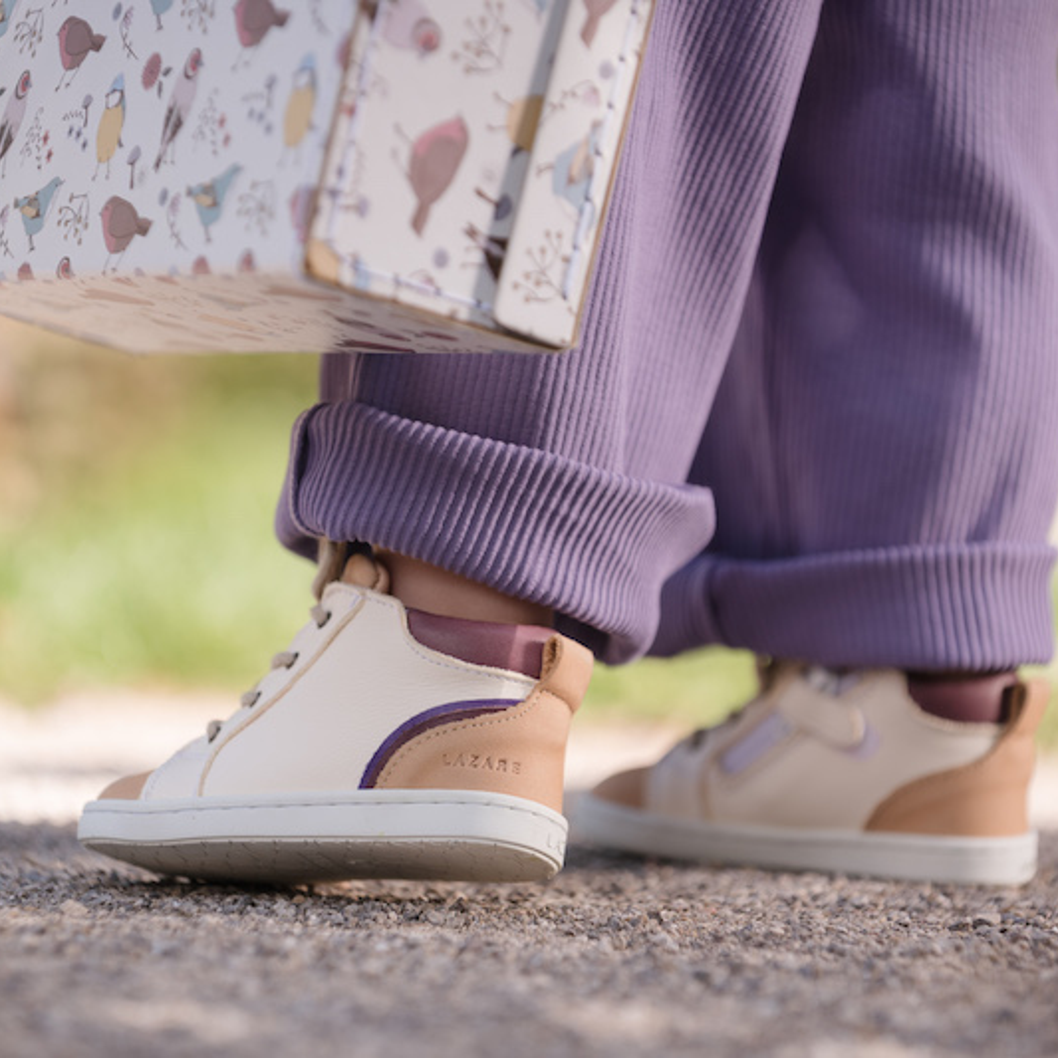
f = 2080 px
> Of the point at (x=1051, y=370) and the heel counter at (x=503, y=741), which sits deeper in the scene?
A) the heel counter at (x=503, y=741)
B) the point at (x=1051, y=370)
B)
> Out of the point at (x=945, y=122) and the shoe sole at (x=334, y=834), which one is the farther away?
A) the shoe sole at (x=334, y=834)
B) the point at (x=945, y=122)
B)
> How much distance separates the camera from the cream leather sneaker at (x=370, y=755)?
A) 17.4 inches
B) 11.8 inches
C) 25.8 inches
C)
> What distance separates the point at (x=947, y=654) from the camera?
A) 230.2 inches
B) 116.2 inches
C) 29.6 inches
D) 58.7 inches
C)
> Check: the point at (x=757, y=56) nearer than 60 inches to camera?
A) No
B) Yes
B)
